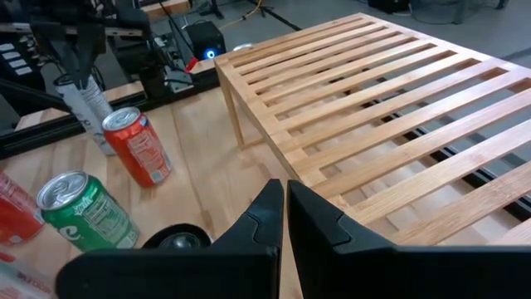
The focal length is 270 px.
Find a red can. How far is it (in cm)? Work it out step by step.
Location: (129, 133)
Edges: (116, 110), (157, 182)
Size in pixels = sqrt((157 - 116)**2 + (182 - 110)**2) = 83 px
True size ~ 12.8 cm
Distance = focal length * true size / size in pixels = 270 * 12.8 / 83 = 41.6 cm
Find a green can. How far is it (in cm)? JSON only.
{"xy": [85, 214], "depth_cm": 29.2}
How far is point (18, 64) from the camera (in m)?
1.439
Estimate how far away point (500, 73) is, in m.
0.263
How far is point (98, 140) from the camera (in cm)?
50.1
